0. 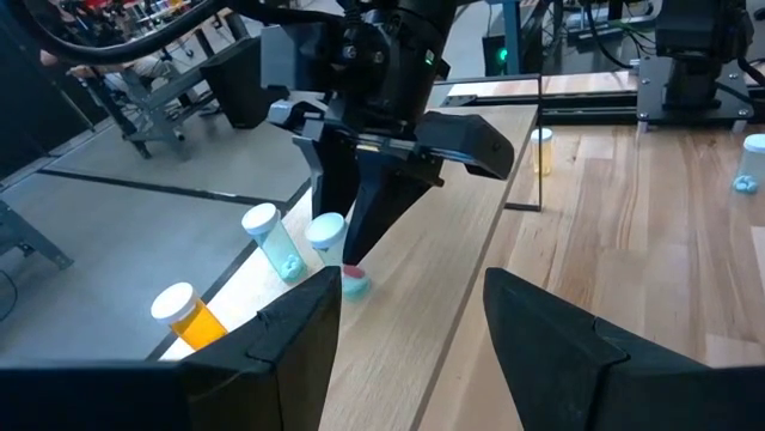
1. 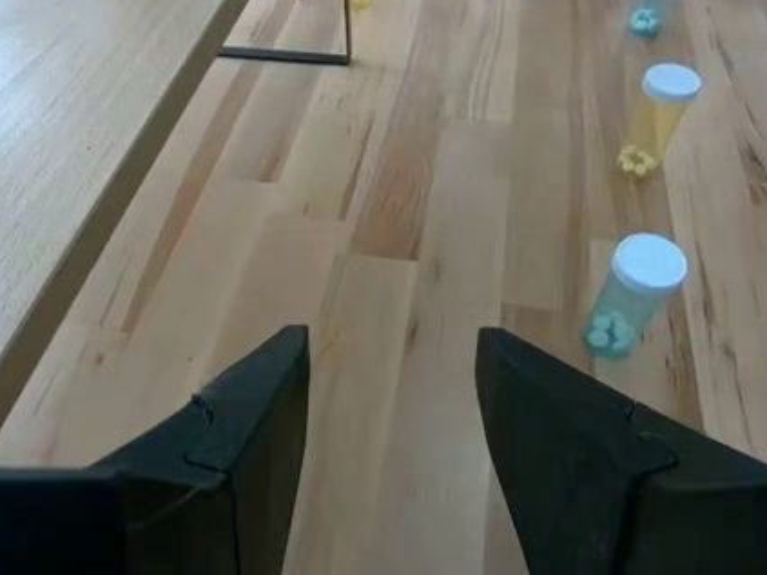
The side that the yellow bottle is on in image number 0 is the left.
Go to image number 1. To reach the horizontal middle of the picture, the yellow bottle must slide left.
